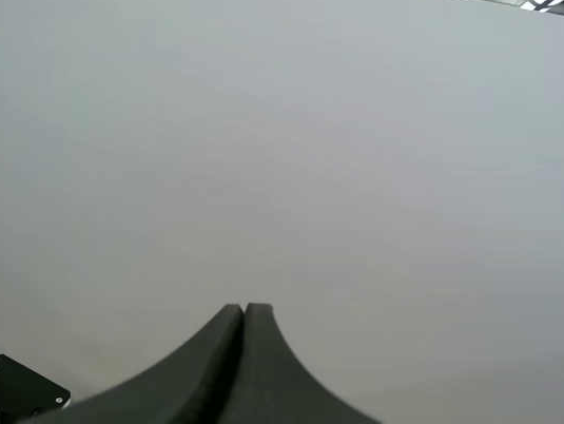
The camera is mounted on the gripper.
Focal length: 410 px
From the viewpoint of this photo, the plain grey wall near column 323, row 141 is 0.48 metres away.
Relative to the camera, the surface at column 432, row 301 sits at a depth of 0.46 metres.
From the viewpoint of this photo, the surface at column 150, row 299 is 0.57 metres away.
